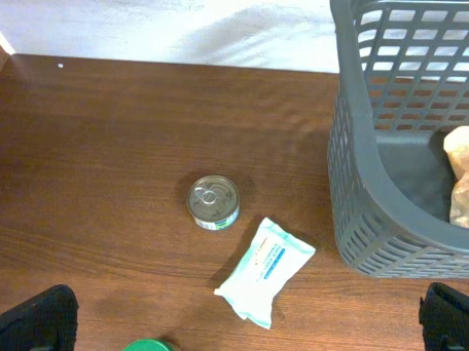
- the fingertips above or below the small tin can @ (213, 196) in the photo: Below
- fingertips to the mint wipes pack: 14.2 inches
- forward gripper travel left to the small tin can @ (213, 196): 14.1 inches
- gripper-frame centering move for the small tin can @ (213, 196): Left by 2.7 inches and down by 6.1 inches
